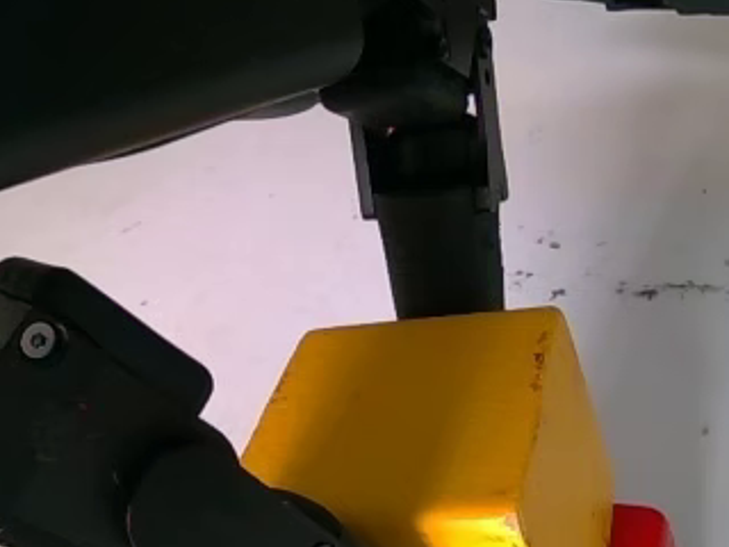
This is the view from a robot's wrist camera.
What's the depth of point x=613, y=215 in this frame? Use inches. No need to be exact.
12 in.
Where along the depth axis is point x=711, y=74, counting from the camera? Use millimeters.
349 mm.
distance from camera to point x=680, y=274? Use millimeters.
270 mm.
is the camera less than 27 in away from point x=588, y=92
Yep.
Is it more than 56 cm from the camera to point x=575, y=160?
Nope.
